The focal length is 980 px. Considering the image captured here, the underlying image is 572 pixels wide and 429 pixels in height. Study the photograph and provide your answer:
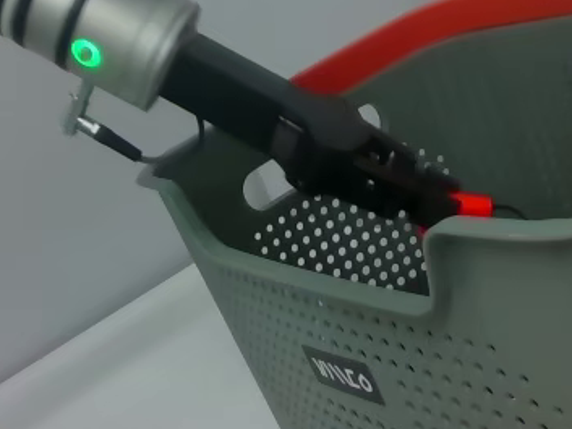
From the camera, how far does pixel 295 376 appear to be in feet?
1.660

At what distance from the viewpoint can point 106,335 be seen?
2.986 ft

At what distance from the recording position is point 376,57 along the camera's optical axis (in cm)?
64.6

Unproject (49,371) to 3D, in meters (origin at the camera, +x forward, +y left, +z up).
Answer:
(0.887, 0.216, -0.144)

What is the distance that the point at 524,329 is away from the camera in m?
0.326

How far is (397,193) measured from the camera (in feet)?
1.563

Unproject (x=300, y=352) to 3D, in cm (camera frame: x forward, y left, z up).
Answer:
(48.2, -0.7, -6.7)

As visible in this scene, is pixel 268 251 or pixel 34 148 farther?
pixel 34 148

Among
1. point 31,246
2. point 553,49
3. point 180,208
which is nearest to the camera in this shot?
point 180,208

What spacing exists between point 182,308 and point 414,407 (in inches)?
19.79

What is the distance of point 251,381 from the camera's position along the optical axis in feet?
2.340

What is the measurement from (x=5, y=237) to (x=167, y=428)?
12.23 inches

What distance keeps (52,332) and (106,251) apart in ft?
0.311

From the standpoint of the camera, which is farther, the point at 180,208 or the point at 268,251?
the point at 268,251

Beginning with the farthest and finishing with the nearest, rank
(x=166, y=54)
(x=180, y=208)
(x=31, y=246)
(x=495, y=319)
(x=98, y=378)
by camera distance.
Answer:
(x=31, y=246)
(x=98, y=378)
(x=180, y=208)
(x=166, y=54)
(x=495, y=319)

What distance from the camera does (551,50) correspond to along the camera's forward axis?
0.597 meters

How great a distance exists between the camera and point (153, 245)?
98.8cm

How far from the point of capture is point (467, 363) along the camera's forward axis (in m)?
0.362

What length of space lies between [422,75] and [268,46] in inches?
10.50

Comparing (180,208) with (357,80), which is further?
(357,80)

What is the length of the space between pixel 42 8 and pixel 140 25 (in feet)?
0.152

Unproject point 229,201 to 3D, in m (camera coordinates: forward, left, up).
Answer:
(0.605, 0.035, 0.008)

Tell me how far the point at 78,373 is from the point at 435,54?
0.425m
